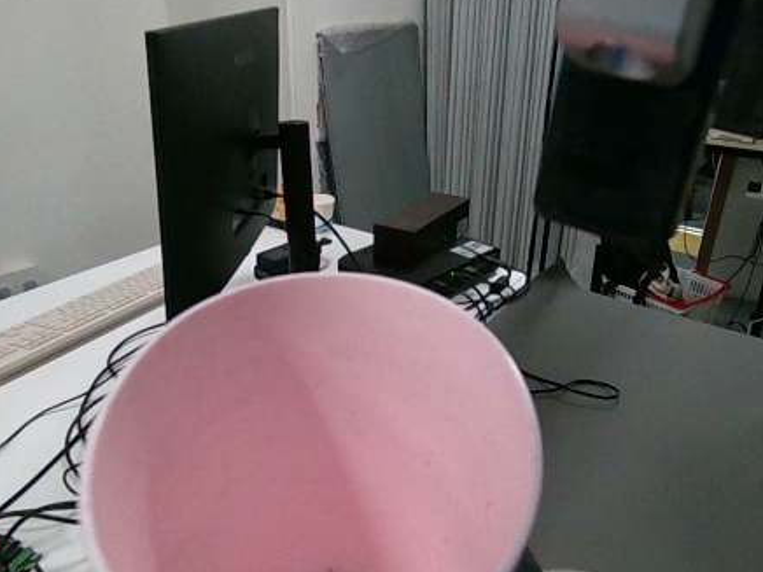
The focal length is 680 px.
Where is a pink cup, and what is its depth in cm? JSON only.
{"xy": [314, 466], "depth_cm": 16.2}
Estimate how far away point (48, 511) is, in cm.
69.9
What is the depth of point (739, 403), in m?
0.888
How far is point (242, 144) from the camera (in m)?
0.886
